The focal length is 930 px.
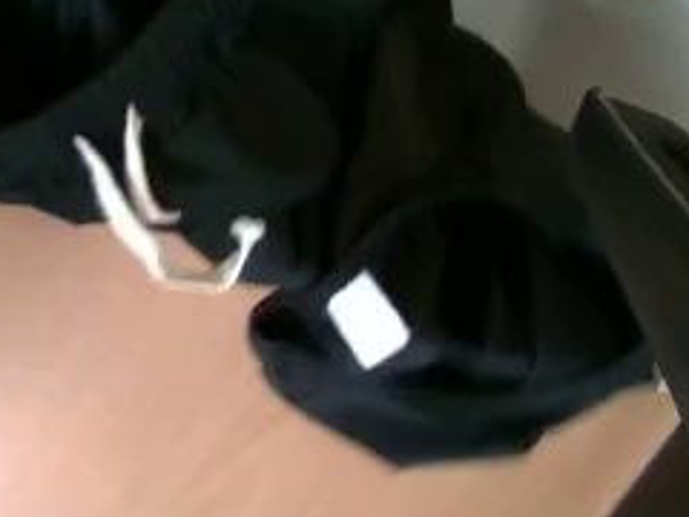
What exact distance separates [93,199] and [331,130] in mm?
105

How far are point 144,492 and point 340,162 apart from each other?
45.8cm

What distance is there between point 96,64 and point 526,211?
0.20 metres

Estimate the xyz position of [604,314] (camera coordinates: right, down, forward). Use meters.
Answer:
(0.105, 0.022, 0.420)

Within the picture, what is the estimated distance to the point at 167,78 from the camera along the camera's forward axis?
0.33 meters

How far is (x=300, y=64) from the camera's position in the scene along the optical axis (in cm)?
37.7

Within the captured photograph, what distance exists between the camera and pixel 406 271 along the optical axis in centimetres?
39.5

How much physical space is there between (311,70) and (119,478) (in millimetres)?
479

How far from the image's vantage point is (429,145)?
0.43 m

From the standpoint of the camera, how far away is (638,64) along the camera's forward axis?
624 millimetres

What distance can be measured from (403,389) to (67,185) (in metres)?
0.18

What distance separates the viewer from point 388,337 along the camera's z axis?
0.39 meters

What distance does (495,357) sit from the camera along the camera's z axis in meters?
0.41

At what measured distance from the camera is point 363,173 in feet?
1.33

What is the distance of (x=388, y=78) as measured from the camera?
1.376ft

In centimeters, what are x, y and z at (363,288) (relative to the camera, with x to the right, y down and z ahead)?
(0.6, 1.2, 38.7)

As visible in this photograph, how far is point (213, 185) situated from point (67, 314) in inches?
15.79

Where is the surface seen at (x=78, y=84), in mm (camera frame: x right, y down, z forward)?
(-100, -65, 340)
